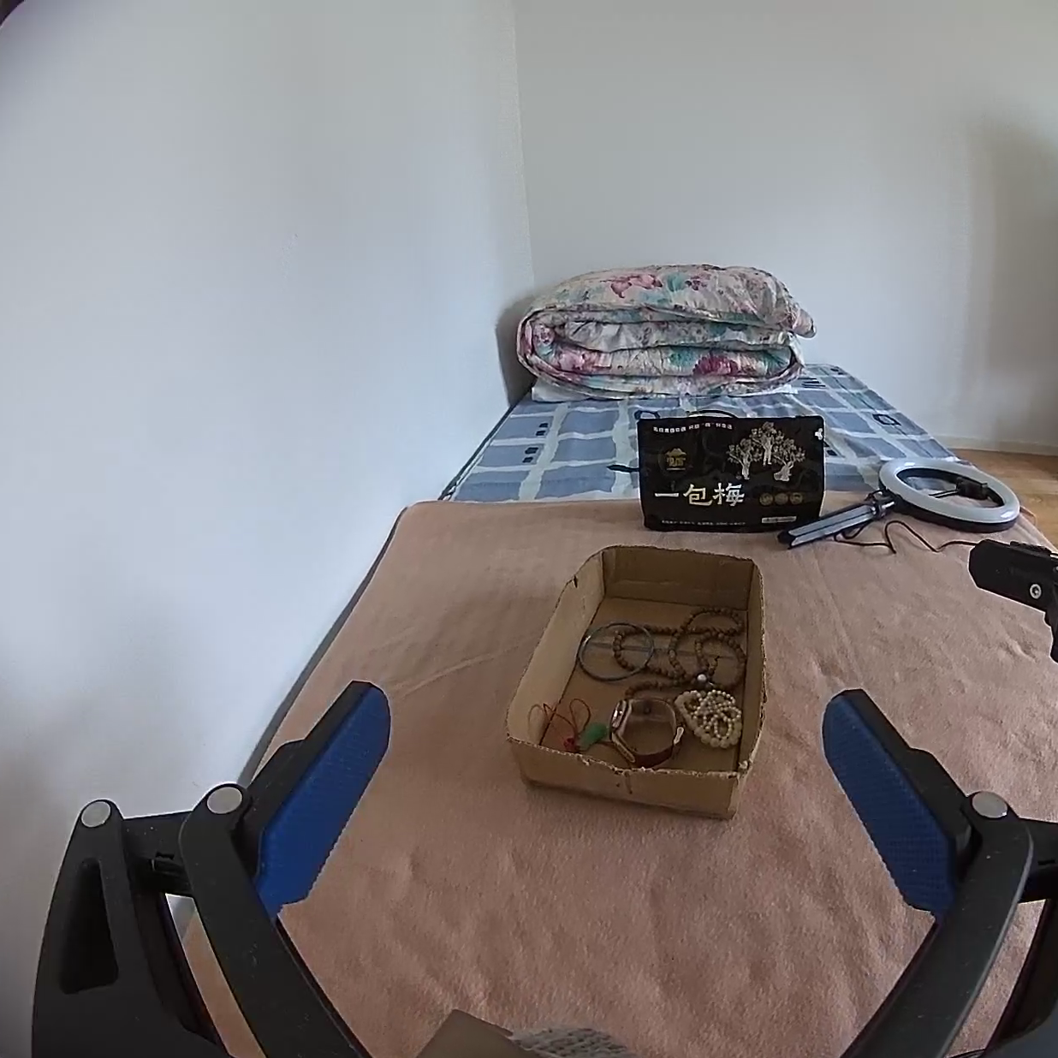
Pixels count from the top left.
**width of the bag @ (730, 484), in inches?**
5.9 in.

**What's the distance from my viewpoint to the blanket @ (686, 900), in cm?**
27.9 cm.

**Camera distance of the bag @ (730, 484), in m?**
0.639 m.

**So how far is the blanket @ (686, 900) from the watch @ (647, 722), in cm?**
15.1 cm.

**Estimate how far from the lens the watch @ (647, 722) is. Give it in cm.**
40.2 cm.

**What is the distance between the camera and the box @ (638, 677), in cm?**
45.5 cm.

